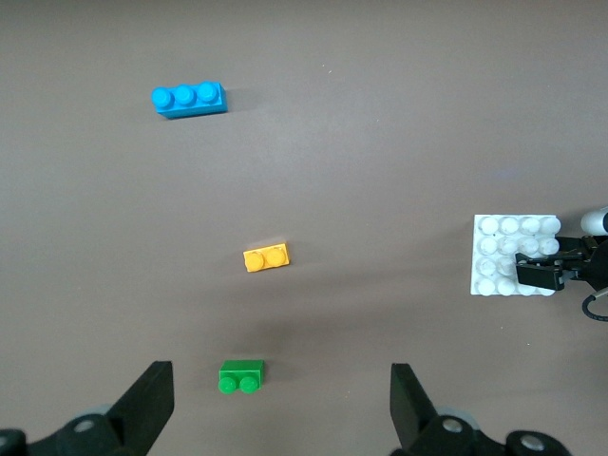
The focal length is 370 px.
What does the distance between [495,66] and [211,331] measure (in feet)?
1.963

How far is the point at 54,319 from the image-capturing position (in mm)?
588

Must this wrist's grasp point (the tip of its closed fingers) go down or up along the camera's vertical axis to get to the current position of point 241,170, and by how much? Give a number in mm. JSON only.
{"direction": "up", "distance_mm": 156}

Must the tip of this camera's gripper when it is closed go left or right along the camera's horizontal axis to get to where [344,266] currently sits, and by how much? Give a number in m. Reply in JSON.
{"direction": "right", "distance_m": 0.069}

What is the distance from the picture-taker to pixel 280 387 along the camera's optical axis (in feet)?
1.980

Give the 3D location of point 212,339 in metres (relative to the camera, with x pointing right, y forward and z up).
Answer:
(-0.153, 0.594, -0.174)

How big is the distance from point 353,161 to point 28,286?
0.552 metres

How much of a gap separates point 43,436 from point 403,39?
0.859 meters

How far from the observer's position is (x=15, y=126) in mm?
553

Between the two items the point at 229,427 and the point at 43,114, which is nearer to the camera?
the point at 43,114

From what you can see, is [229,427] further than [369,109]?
Yes

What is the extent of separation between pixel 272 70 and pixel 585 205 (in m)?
0.529

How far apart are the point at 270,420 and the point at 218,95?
20.39 inches

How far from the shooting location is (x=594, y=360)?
1.971 ft

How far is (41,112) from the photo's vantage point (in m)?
0.551

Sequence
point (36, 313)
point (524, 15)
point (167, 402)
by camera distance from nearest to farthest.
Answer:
point (167, 402)
point (524, 15)
point (36, 313)

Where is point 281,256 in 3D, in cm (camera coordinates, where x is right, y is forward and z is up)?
(-3.7, 53.7, -3.5)

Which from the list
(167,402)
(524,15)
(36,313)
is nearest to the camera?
(167,402)

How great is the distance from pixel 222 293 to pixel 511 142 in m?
0.505

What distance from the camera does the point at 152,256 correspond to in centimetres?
57.8

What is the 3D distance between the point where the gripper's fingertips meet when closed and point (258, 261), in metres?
0.375

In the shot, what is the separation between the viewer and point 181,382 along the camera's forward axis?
60.2 cm

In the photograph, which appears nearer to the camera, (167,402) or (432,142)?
(167,402)

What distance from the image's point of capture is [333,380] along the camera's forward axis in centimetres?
60.3

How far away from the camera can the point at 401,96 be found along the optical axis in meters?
0.552

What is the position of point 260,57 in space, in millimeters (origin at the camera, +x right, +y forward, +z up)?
(-69, 544, 259)

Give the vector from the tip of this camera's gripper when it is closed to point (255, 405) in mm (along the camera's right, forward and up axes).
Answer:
(-76, 443, -225)
